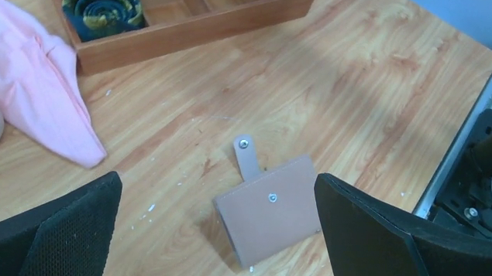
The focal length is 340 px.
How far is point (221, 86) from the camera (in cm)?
42.9
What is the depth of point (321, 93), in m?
0.45
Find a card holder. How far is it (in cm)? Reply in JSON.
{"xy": [266, 209], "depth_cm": 31.3}
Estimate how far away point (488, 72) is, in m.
0.53
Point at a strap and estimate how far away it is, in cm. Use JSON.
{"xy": [102, 6], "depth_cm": 40.2}
